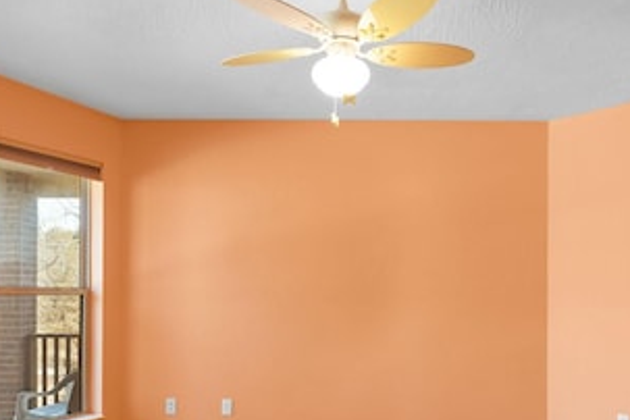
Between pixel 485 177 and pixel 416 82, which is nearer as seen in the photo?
pixel 416 82

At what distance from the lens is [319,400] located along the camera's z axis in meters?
4.64

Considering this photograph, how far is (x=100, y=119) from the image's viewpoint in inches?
190

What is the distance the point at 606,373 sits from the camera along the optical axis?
4.23 meters

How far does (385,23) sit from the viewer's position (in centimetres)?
238

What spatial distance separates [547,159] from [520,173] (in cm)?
23

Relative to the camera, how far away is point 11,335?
4138 millimetres

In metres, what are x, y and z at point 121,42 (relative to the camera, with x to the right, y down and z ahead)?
(-0.99, -0.85, 3.47)

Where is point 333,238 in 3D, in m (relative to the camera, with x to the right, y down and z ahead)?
(0.15, 0.23, 4.79)

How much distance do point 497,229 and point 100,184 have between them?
2.95 metres

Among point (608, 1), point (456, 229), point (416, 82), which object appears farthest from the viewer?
point (456, 229)

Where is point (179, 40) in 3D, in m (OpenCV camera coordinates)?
(-0.68, -0.85, 3.41)

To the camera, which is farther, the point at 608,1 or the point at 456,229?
the point at 456,229

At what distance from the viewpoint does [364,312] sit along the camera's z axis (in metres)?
4.70

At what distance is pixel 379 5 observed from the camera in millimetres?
2279

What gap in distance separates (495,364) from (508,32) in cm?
246

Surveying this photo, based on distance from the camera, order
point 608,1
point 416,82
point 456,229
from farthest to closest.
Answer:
point 456,229 → point 416,82 → point 608,1

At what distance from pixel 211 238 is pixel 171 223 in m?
0.32

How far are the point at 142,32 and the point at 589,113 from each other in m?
3.05

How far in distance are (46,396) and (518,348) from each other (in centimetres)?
338

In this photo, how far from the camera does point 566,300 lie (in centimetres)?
451

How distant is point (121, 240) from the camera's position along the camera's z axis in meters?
4.89

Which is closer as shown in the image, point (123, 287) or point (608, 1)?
point (608, 1)
